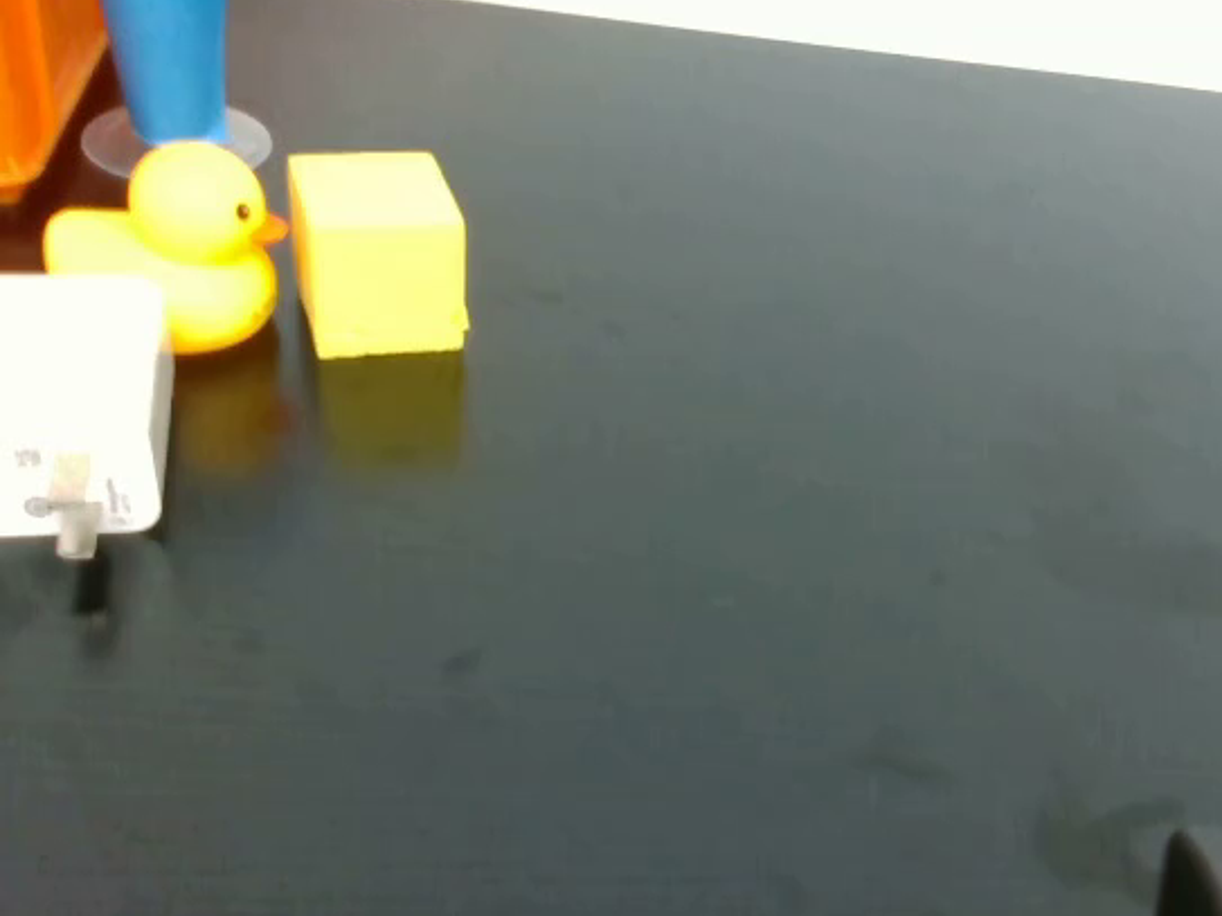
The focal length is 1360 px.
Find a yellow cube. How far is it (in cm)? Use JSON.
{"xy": [379, 250], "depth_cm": 33.0}
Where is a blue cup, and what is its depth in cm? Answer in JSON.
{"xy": [169, 68], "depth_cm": 38.4}
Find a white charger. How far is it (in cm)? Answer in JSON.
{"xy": [79, 430], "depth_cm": 27.0}
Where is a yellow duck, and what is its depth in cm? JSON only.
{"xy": [194, 250], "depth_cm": 32.2}
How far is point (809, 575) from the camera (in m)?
0.310
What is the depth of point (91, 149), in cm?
40.3
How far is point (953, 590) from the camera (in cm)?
31.3
